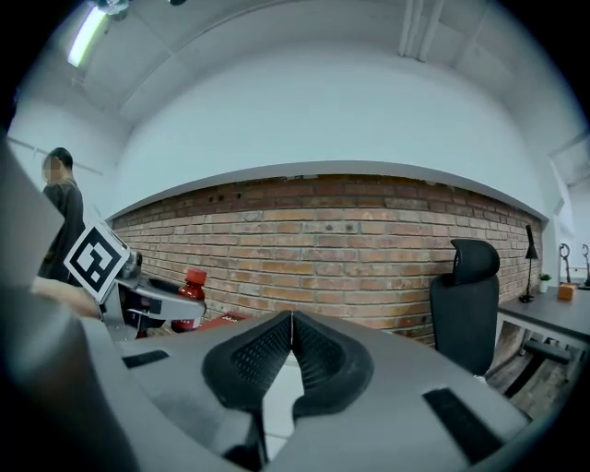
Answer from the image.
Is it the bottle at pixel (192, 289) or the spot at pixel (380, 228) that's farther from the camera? spot at pixel (380, 228)
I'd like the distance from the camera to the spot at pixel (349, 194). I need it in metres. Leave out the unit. 0.545
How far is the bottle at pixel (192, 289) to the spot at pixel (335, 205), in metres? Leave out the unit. 0.538
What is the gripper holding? Nothing that can be seen
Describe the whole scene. A gripper with black ridged fingers fills the foreground of a room with a brick lower wall and a plain white upper wall. On the left are a person in dark clothing, a black-and-white square marker and a red-capped bottle. On the right, a black office chair stands beside a desk with a dark lamp and a small potted plant.
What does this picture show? A wide-angle view from a gripper in a room with a brick wall, a person on the left, and a black chair and desk on the right.
